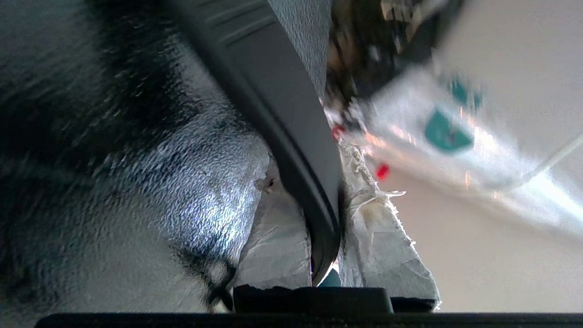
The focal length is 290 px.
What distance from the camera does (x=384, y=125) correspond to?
0.483 m

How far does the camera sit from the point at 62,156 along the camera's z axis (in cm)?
16.5

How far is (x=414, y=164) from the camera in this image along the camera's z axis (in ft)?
1.656

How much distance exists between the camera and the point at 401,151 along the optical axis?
0.496 metres

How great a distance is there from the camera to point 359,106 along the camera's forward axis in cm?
49.5

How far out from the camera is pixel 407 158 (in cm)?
50.3

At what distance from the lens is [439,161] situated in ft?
1.599

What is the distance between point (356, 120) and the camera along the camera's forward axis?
49.7cm
